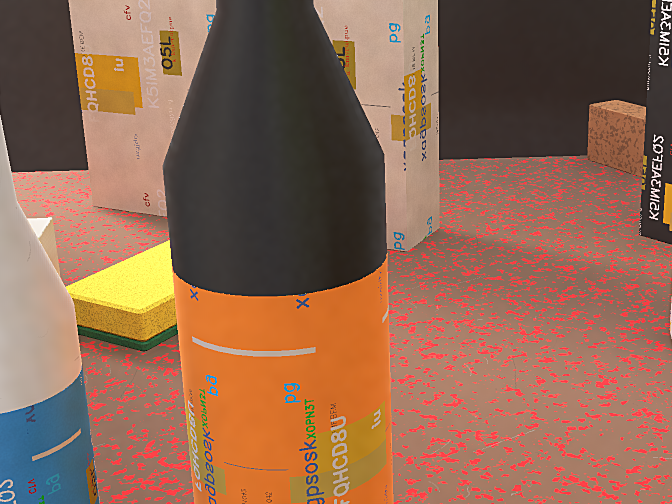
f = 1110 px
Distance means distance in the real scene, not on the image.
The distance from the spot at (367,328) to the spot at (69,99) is 99.6 centimetres.
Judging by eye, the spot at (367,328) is 38.1 centimetres from the camera.
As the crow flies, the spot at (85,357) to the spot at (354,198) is 36.5 centimetres.
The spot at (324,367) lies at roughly 37.4 centimetres from the camera.
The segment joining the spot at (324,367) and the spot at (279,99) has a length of 9.1 centimetres.
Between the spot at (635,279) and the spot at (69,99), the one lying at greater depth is the spot at (69,99).
